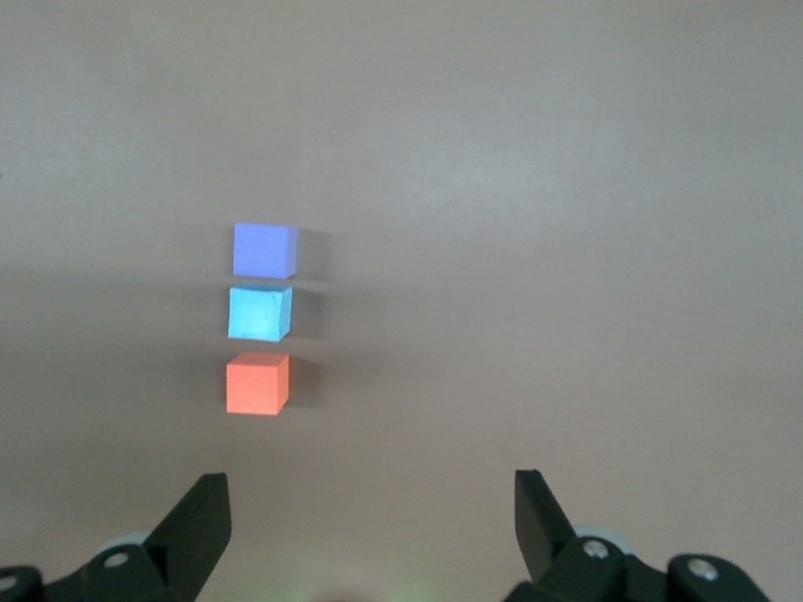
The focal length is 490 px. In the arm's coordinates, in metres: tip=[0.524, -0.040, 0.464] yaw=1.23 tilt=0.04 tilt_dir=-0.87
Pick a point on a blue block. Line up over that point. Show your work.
Blue block: pixel (257, 306)
Spot straight below the gripper: (399, 296)
Offset right in the image ≈ -0.163 m
Offset up in the image ≈ -0.003 m
Image right, in the arm's axes = (cos(yaw), sin(yaw)) = (cos(1.23), sin(1.23)) = (0.334, 0.942)
Image up, in the arm's axes = (-sin(yaw), cos(yaw)) = (-0.942, 0.334)
Move = offset right × image right + offset up × image up = -0.163 × (0.334, 0.942) + (-0.003) × (-0.942, 0.334) = (-0.052, -0.155) m
New position = tip + move = (0.524, -0.040) + (-0.052, -0.155) = (0.472, -0.195) m
Distance to move = √((-0.052)² + (-0.155)²) = 0.163 m
Lined up before moving (within 0.02 m)? 0.163 ≥ 0.02, so no
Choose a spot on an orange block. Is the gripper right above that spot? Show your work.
Orange block: pixel (257, 376)
Spot straight below the gripper: (399, 296)
Offset right in the image ≈ -0.169 m
Offset up in the image ≈ -0.088 m
Image right, in the arm's axes = (cos(yaw), sin(yaw)) = (cos(1.23), sin(1.23)) = (0.334, 0.942)
Image up, in the arm's axes = (-sin(yaw), cos(yaw)) = (-0.942, 0.334)
Move = offset right × image right + offset up × image up = -0.169 × (0.334, 0.942) + (-0.088) × (-0.942, 0.334) = (0.026, -0.189) m
New position = tip + move = (0.524, -0.040) + (0.026, -0.189) = (0.550, -0.229) m
Distance to move = √(0.026² + (-0.189)²) = 0.191 m
Lined up (within 0.02 m)? 0.191 ≥ 0.02, so no
